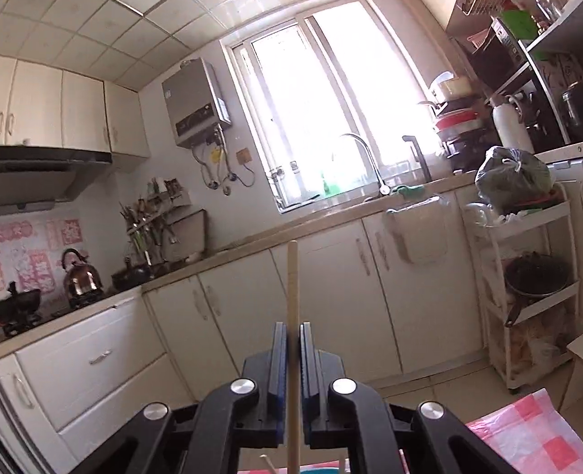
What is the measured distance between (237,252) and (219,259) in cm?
9.0

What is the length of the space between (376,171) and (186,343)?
4.233 feet

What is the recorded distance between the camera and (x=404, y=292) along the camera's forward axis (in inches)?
37.96

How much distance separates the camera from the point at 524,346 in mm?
628

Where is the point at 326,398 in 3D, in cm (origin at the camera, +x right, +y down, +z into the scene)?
(1.1, 4.8, 7.4)

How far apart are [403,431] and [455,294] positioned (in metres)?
1.046

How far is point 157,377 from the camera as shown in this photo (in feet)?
3.762

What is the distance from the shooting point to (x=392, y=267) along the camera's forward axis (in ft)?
3.177

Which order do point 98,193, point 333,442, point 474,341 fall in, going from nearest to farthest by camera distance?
point 333,442, point 474,341, point 98,193

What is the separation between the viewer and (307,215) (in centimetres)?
155.7

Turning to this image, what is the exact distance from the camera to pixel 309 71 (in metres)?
1.583

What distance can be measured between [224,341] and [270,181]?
3.051 feet

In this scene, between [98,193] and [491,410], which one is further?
[98,193]

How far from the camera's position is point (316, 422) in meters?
0.064

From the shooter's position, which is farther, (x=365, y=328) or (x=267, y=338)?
(x=267, y=338)

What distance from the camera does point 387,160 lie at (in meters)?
1.494

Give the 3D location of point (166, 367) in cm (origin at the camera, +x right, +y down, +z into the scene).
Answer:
(-65.3, 66.4, 123.0)

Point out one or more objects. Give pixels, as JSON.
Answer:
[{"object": "white shelf cart", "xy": [540, 307]}]
